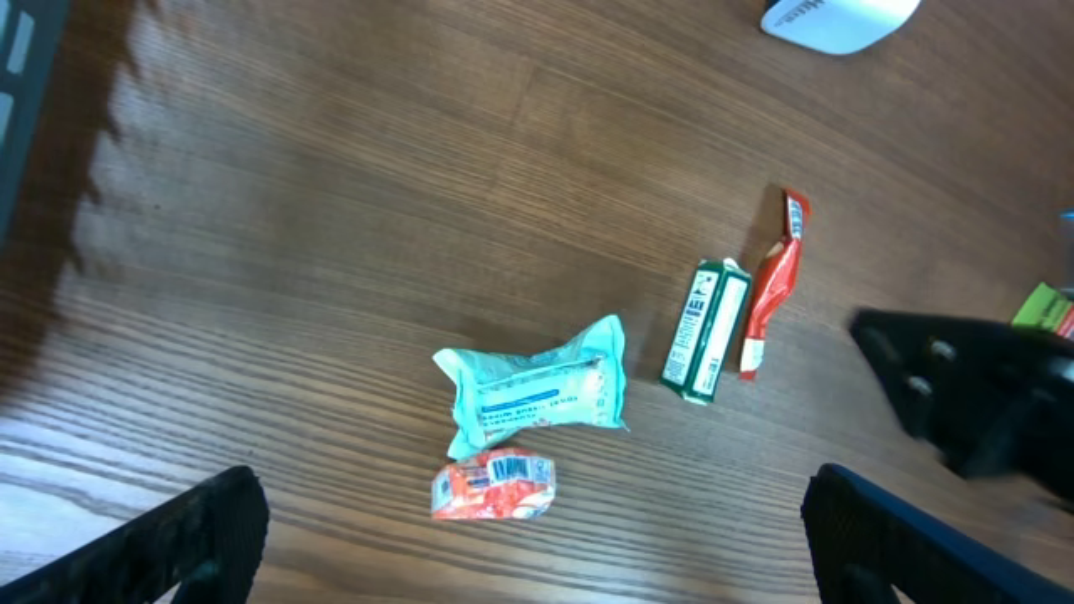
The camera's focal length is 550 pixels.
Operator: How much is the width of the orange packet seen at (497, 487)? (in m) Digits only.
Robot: 0.040
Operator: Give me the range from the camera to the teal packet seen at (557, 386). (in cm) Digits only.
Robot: 33.6
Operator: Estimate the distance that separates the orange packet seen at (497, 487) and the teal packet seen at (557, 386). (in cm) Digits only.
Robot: 7.1
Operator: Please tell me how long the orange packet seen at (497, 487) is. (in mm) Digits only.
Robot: 74
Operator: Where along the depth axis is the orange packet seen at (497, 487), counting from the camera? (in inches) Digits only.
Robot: 13.0
